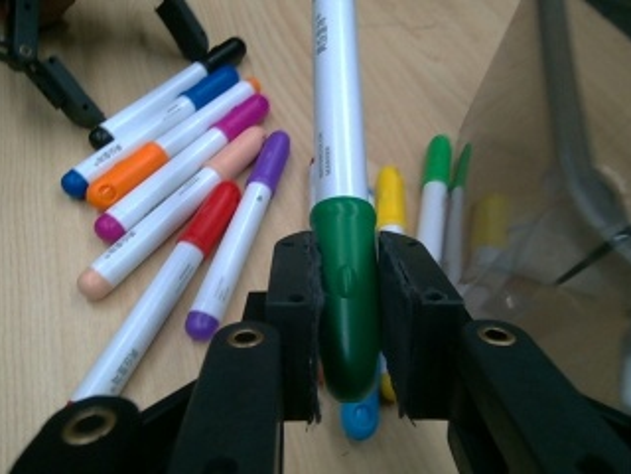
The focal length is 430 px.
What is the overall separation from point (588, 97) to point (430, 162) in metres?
0.123

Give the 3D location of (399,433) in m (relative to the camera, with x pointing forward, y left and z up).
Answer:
(0.189, -0.037, -0.087)

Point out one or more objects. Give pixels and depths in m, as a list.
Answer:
- white-barrelled marker [338, 109]: 0.130 m

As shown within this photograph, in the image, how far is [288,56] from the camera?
1.077 ft

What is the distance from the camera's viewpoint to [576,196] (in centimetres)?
10.4

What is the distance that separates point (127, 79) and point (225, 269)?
0.168 metres

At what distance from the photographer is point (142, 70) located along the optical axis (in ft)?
0.957

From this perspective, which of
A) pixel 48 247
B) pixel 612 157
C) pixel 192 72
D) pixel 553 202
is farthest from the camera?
pixel 612 157

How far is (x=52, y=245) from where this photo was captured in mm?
209

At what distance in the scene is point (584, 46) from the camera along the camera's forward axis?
26.6 centimetres

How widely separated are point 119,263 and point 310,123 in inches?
6.12

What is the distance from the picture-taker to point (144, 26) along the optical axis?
31.9 centimetres

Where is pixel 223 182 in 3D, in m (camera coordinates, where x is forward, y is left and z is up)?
(0.232, 0.050, 0.029)

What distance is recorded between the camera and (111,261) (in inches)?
7.67

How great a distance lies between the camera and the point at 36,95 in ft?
0.859

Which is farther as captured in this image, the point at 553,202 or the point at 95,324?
the point at 95,324

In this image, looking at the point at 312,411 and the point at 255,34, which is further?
the point at 255,34

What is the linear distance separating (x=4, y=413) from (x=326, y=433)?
12.9 centimetres
